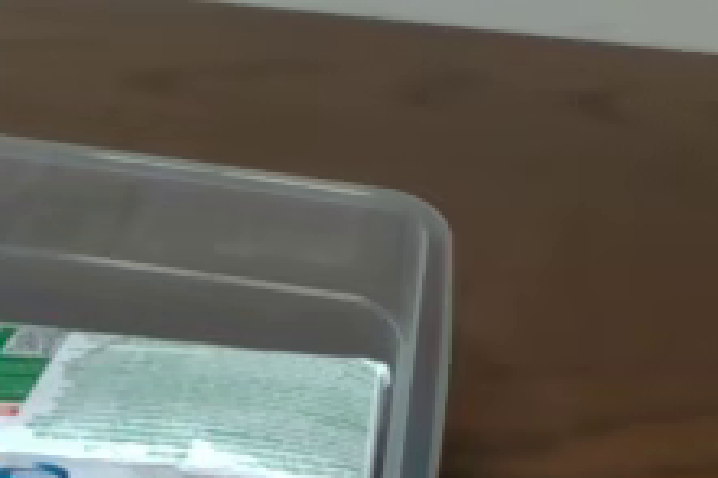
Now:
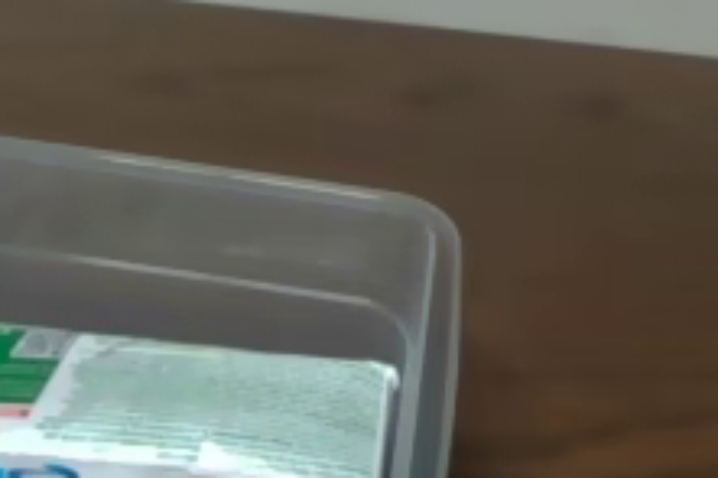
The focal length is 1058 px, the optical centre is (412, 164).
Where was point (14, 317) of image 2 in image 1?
[5, 314]
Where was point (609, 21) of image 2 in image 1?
[602, 16]
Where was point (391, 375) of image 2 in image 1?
[382, 372]
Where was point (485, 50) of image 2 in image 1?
[478, 46]
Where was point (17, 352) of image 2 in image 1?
[8, 350]
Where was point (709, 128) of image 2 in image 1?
[702, 124]
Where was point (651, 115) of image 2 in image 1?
[644, 111]
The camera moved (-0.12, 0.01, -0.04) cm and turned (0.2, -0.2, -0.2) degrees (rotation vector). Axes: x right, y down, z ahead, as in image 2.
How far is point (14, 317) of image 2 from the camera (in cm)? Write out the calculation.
Match in image 1: (5, 314)
Lens distortion: small
With the camera's turn undone = (5, 314) rotated by (-0.2, 0.2, 0.2) degrees = (9, 316)
Parallax in x = 9 - 14 = -5 px, too small to triangulate
Depth: about 30.4 cm
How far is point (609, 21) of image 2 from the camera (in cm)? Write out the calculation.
Match in image 1: (602, 16)
Lens distortion: small
With the camera's turn undone = (602, 16) rotated by (-0.2, 0.2, 0.2) degrees = (606, 20)
Parallax in x = 606 - 609 = -3 px, too small to triangulate
Depth: about 61.3 cm
